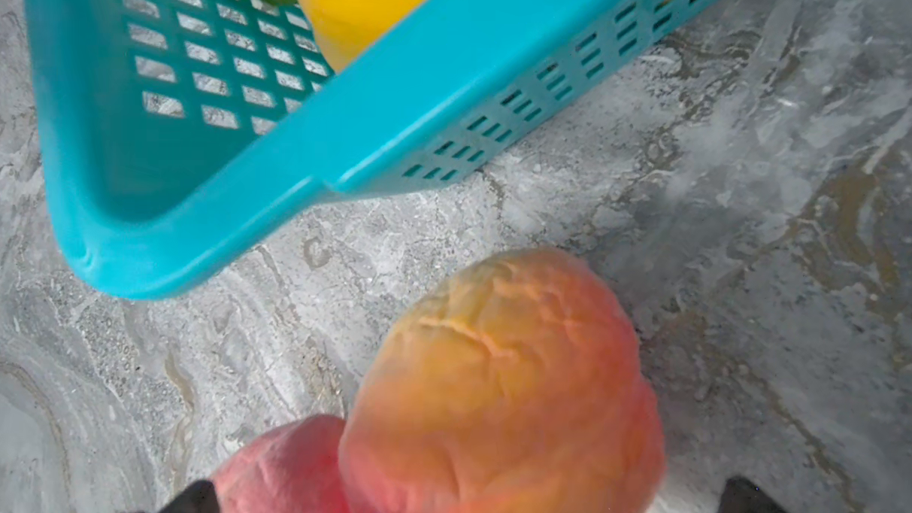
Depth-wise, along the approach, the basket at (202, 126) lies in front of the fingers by 5.8 cm.
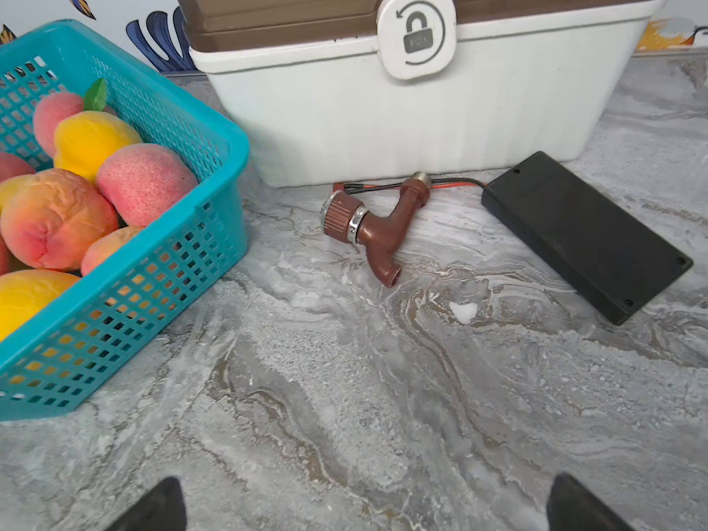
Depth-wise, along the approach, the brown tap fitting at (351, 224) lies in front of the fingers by 23.6 cm.
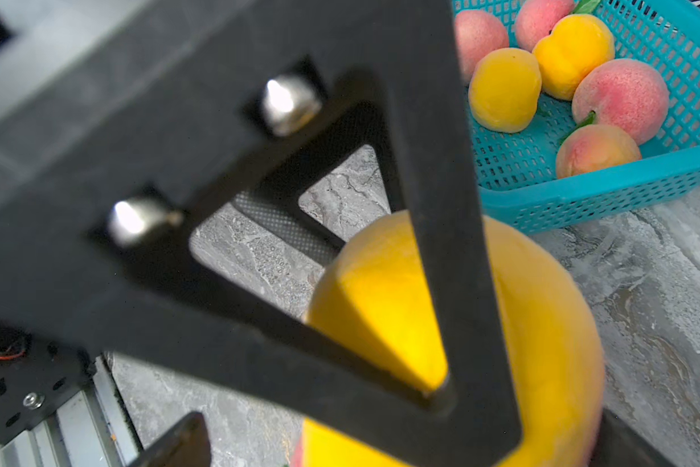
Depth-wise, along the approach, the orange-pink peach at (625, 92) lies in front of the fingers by 28.3 cm.
